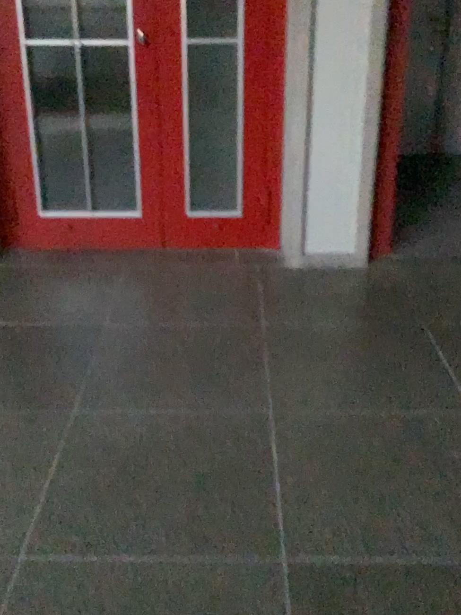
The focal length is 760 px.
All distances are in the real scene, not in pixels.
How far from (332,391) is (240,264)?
129 cm

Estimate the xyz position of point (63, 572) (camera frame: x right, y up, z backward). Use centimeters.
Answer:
(-41, -66, -190)

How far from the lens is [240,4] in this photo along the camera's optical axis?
355 cm

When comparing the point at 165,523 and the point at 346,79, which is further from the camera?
the point at 346,79

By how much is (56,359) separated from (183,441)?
740mm

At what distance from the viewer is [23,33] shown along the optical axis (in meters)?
3.62

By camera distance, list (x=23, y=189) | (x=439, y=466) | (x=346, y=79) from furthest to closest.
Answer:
(x=23, y=189)
(x=346, y=79)
(x=439, y=466)

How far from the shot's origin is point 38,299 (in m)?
3.41

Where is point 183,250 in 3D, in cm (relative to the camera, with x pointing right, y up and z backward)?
(-25, 31, -402)

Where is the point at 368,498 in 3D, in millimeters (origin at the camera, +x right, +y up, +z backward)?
(387, -536, -2171)

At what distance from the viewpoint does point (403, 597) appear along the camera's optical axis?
6.04 feet

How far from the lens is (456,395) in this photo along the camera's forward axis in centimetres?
267

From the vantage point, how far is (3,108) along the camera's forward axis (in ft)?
12.4

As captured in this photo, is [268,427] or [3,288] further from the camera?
[3,288]

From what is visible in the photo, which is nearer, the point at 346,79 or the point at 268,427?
the point at 268,427

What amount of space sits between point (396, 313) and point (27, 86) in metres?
2.12

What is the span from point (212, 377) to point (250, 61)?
1694mm

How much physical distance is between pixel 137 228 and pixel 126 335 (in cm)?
108

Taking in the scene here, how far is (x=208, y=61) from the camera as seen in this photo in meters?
3.70

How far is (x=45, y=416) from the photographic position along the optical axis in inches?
99.7

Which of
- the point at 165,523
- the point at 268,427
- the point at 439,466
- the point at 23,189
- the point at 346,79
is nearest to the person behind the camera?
the point at 165,523

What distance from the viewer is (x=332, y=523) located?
208 cm

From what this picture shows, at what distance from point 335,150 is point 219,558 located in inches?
88.7
